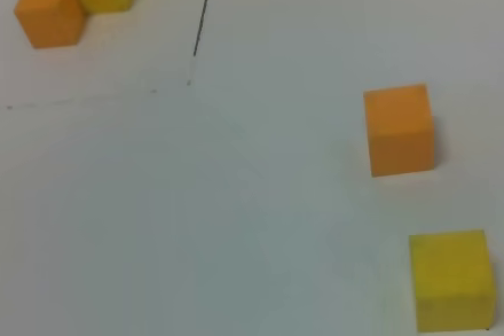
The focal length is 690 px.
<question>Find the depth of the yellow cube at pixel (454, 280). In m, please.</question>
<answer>0.360 m.</answer>
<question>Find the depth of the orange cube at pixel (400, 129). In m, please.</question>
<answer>0.430 m.</answer>
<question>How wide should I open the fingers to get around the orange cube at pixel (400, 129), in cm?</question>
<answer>4.0 cm.</answer>
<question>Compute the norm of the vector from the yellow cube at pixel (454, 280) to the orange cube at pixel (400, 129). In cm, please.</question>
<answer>11.5 cm.</answer>
